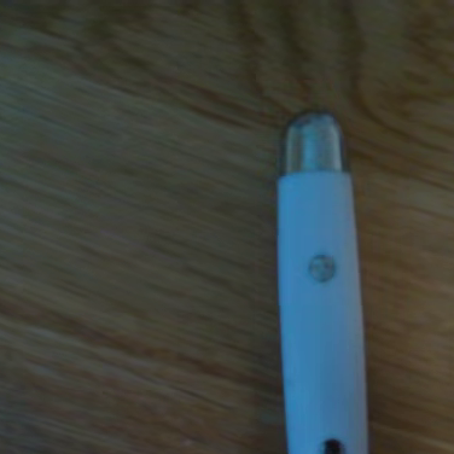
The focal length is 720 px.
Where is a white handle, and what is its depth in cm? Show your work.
Pixel: (322, 383)
Endpoints: (280, 346), (363, 342)
Size in pixels = √((363 - 280)² + (346 - 342)²) = 83 px
True size ≈ 1.6 cm
Distance = focal length × true size / size in pixels = 720 × 1.6 / 83 = 13.9 cm
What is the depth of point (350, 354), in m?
0.138
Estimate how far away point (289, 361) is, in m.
0.141
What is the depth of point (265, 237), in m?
0.158
